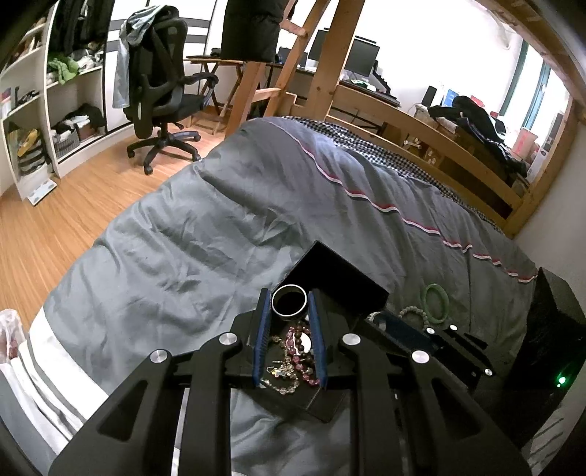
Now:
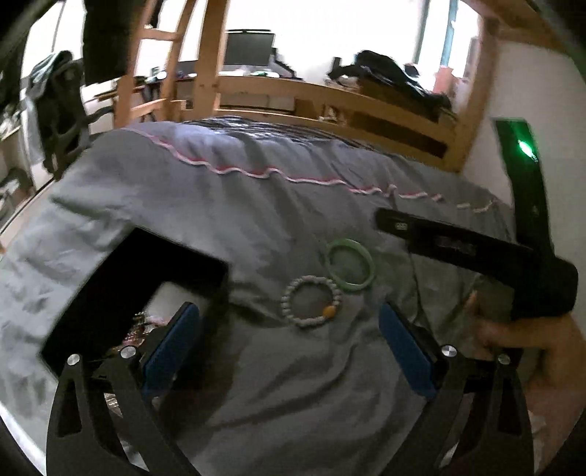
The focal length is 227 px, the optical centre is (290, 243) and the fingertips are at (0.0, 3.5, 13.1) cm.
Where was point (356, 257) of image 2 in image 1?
[438, 298]
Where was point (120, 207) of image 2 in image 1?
[283, 210]
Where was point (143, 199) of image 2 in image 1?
[300, 208]
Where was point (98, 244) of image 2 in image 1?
[255, 239]
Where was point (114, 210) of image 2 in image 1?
[278, 212]
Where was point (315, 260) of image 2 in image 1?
[417, 295]
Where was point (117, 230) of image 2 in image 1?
[278, 231]
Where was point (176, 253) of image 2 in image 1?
[339, 269]
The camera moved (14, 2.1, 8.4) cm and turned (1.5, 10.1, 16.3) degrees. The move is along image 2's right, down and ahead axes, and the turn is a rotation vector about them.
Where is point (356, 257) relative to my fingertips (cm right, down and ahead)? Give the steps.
In image 1: (438, 298)
Lens distortion: too large to triangulate
Depth by eye ~ 30.1 cm
Right of the camera ~ 8.9 cm
Down from the camera ~ 1.8 cm
From the fingertips = (right, down, depth) - fingertips = (8.9, 1.8, 30.1) - (0.0, 3.5, 13.1) = (8.9, -1.7, 17.0) cm
Between the fingers? no
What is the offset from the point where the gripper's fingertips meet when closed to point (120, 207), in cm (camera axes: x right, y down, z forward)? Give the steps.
In image 1: (283, 210)
Lens distortion: too large to triangulate
Depth by eye ~ 22.4 cm
Right of the camera ~ -21.6 cm
Down from the camera ~ -4.7 cm
From the fingertips = (right, down, depth) - fingertips = (-21.6, -4.7, 22.4) - (0.0, 3.5, 13.1) = (-21.6, -8.2, 9.3) cm
Between the fingers? no
